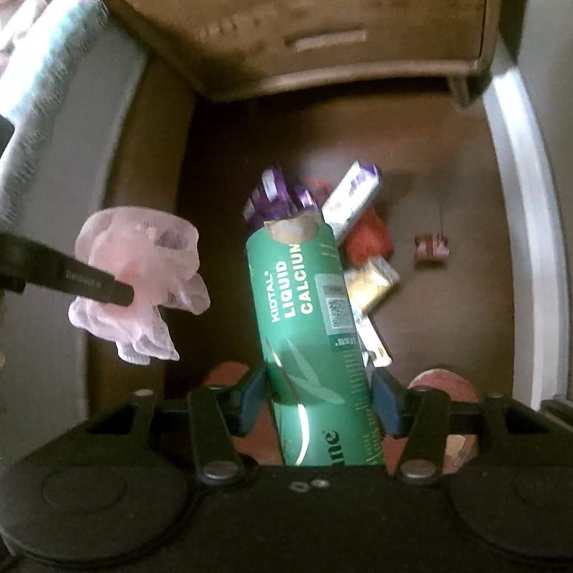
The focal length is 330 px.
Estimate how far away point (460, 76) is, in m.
0.441
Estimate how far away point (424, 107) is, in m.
0.576
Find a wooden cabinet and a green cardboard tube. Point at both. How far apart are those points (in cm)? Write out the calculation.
Wooden cabinet: pixel (328, 39), depth ≈ 38.6 cm
Green cardboard tube: pixel (310, 322), depth ≈ 12.6 cm
Gap in the image plane ≈ 39.0 cm
Depth gap = 38.6 - 12.6 = 26.0 cm
Distance = √(gap in the image plane² + depth gap²) = √(39.0² + 26.0²) = 46.9 cm
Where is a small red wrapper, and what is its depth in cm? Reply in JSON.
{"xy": [432, 249], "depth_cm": 53.7}
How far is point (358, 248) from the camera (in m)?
0.524
